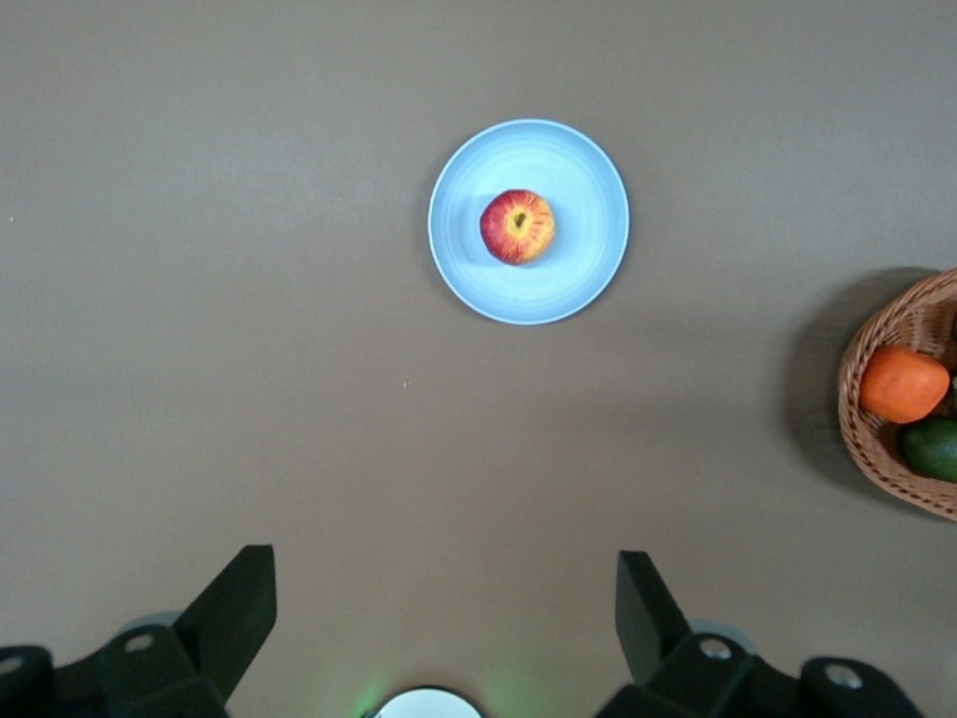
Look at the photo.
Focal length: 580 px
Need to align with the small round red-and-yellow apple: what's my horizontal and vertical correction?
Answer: 40 mm to the right, then 160 mm up.
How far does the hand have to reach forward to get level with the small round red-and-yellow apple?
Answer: Roughly 388 mm.
